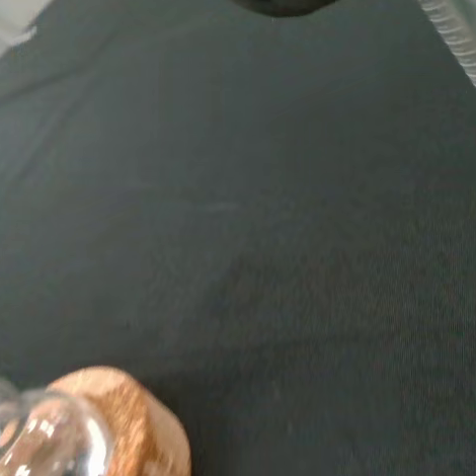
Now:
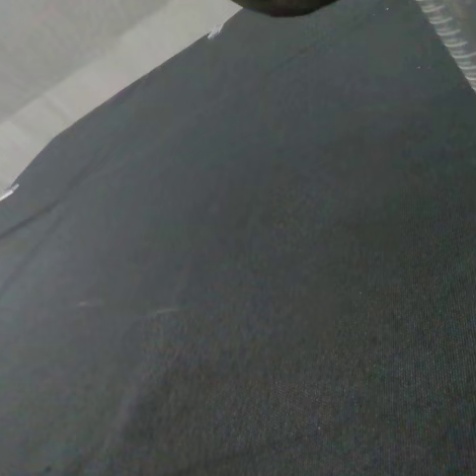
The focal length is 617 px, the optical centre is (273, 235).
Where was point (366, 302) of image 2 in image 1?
[417, 236]
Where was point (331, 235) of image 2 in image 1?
[387, 168]
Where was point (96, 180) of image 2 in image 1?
[130, 52]
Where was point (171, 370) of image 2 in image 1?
[237, 262]
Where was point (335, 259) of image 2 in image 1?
[390, 192]
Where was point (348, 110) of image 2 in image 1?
[406, 41]
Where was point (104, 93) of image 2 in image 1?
out of view
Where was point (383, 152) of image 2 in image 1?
[439, 95]
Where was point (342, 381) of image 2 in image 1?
[395, 298]
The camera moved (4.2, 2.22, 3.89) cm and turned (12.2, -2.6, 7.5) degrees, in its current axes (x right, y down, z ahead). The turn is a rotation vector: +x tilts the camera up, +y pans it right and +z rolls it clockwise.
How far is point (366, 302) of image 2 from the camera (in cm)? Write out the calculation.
Match in image 1: (417, 236)
Lens distortion: small
Without the rotation = (417, 236) rotated by (-12.2, 2.6, -7.5) degrees = (458, 348)
Shift in x = 458 − 366 = 92 px
Pixels from centre = 458 − 273 = 185 px
Depth = (focal length × move right − pixels from centre × move ahead) ÷ shift = (617 × 4.2 − 185 × 3.89) ÷ 92 = (2591.4 − 719.65) ÷ 92 = 1871.75 ÷ 92 = 20.3 cm
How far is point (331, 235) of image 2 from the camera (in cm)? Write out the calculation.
Match in image 1: (387, 168)
Lens distortion: small
Without the rotation = (387, 168) rotated by (-12.2, 2.6, -7.5) degrees = (415, 283)
Shift in x = 415 − 331 = 84 px
Pixels from centre = 415 − 273 = 142 px
Depth = (focal length × move right − pixels from centre × move ahead) ÷ shift = (617 × 4.2 − 142 × 3.89) ÷ 84 = (2591.4 − 552.38) ÷ 84 = 2039.02 ÷ 84 = 24.3 cm
